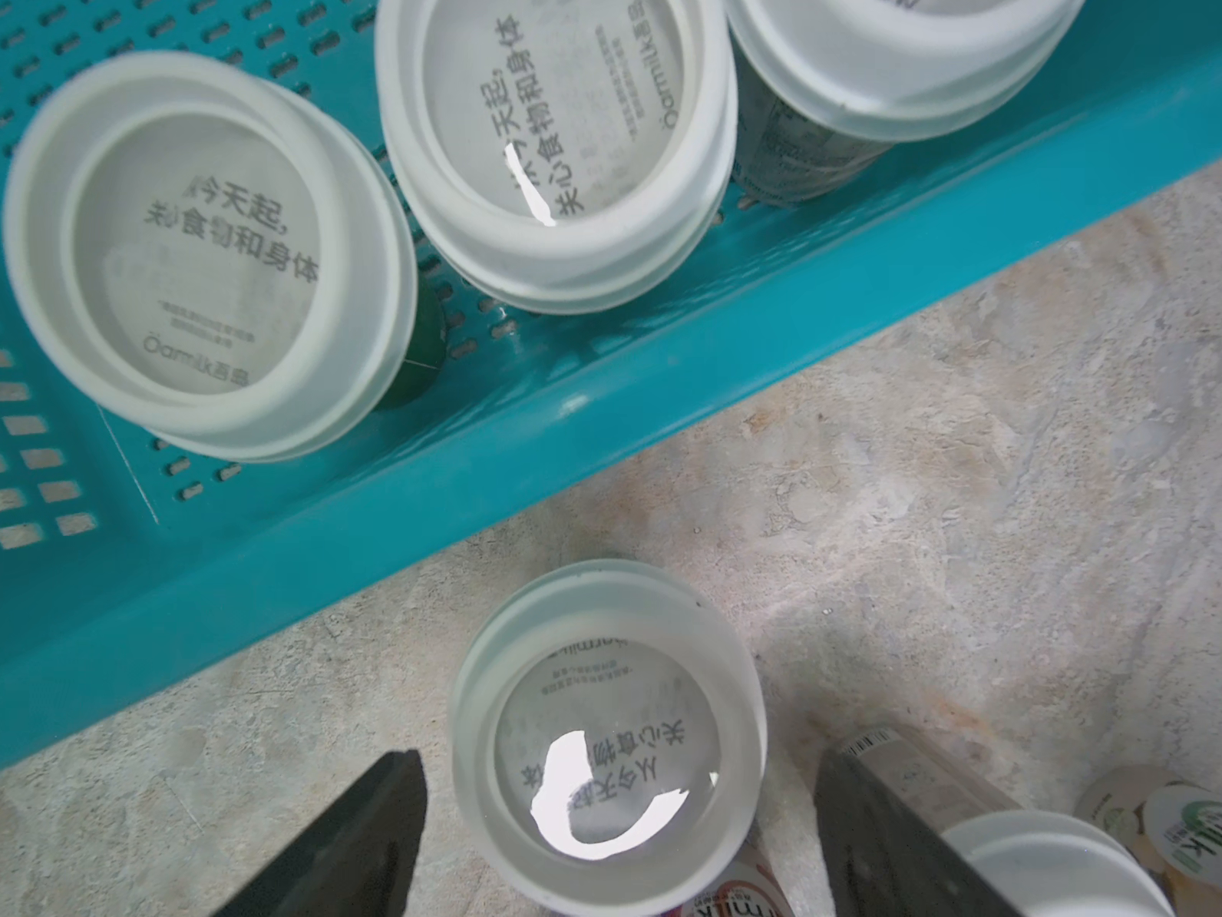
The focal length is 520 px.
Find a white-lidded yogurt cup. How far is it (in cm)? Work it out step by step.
Position in the image: (559, 105)
Edges: (389, 154), (732, 154)
Size in pixels = 732 - 389 = 343 px
Physical size ≈ 6.4 cm
Distance from the camera = focal length * physical size / size in pixels = 520 * 6.4 / 343 = 9.7 cm
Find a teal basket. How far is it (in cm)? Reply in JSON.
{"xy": [108, 557], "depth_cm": 16.3}
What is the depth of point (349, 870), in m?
0.07
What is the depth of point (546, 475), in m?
0.08
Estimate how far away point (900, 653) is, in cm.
17.9
